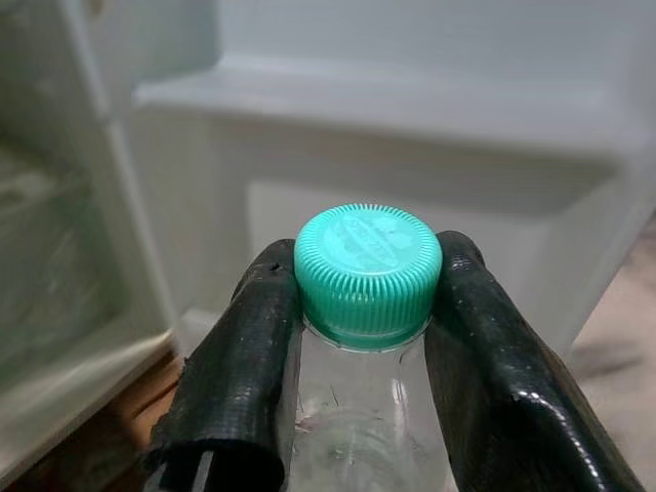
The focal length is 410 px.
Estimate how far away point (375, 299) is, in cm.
7.5
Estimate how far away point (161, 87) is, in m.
0.301
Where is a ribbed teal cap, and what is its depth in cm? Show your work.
Position in the image: (367, 260)
Opposite edges: (296, 277), (437, 277)
Span in pixels = 437 - 296 = 141 px
Actual span ≈ 2.8 cm
Depth = focal length × actual span / span in pixels = 410 × 2.8 / 141 = 8.1 cm
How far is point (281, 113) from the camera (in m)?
0.285
